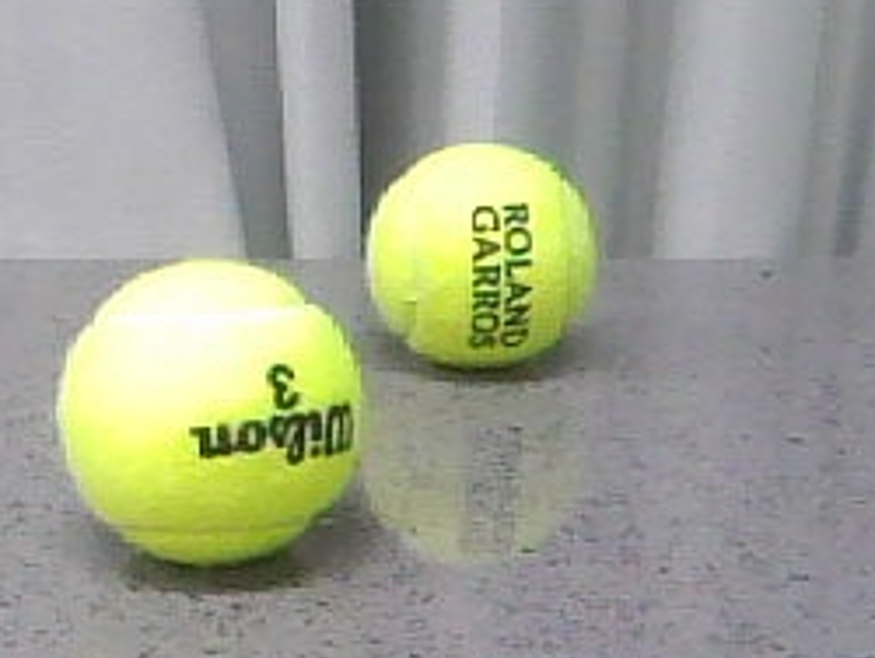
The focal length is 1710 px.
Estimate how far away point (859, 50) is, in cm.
64.6
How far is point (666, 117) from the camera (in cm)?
64.8
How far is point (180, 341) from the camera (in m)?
0.361
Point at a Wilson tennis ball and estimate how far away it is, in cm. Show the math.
Pixel: (211, 411)
Edge pixels: (57, 413), (365, 413)
Size in pixels = 365 − 57 = 308 px
Real size ≈ 6.7 cm
Distance from the camera = focal length × real size / size in pixels = 1710 × 6.7 / 308 = 37.2 cm
